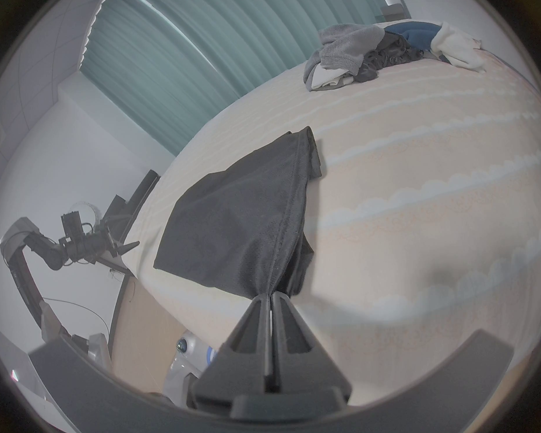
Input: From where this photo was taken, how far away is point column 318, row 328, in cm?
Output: around 8.2 cm
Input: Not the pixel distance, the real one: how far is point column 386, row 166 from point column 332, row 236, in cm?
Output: around 8.5 cm
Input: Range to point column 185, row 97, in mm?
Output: around 1383 mm
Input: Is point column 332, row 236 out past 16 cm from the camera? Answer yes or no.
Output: no
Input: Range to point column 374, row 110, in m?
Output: around 0.159 m
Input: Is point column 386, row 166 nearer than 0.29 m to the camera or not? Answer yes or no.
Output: yes
